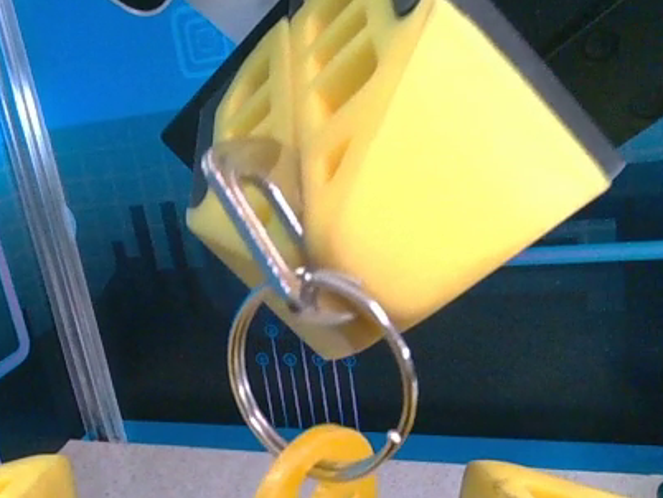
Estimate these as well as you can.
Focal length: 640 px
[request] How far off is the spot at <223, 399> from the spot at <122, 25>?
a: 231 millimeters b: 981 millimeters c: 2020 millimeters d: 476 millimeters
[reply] d
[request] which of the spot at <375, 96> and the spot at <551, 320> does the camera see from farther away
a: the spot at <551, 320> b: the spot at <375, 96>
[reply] a
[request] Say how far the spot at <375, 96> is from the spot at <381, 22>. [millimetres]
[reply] 15 millimeters
